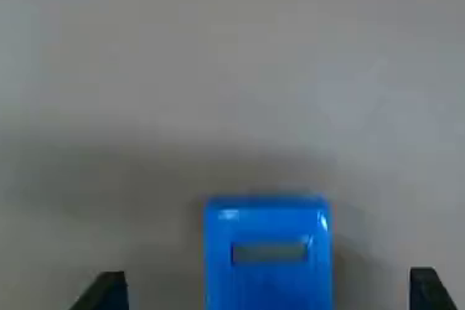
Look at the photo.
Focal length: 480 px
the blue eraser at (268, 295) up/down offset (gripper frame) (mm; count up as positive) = -24
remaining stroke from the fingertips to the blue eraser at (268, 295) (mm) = 29
